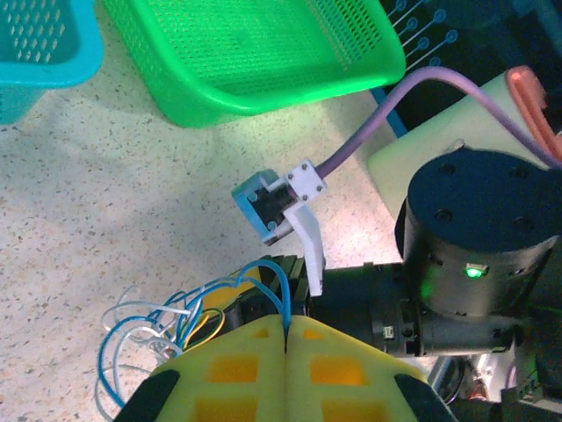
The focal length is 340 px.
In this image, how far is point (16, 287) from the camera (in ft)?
0.74

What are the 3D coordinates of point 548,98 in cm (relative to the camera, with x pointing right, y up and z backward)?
(31.4, 13.2, -39.6)

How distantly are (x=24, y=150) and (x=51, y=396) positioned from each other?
175mm

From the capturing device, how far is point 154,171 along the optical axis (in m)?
0.31

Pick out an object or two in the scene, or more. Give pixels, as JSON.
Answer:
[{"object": "cables", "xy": [185, 315]}, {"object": "thick purple cable", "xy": [377, 123]}]

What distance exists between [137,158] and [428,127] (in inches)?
13.39

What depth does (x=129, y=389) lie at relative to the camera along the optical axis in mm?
244

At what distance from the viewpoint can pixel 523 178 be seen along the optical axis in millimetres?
138

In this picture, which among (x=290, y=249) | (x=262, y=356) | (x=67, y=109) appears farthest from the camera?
(x=290, y=249)

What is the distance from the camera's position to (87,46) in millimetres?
196

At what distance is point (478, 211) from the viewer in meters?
0.13

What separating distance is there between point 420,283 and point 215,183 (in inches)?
9.16

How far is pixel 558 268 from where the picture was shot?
0.13 m

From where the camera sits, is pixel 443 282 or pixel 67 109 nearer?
pixel 443 282

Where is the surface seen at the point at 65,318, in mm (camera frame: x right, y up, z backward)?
(-150, -75, -236)

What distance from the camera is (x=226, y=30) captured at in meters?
0.42

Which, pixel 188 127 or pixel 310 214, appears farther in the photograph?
pixel 188 127

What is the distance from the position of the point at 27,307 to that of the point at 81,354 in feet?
0.16
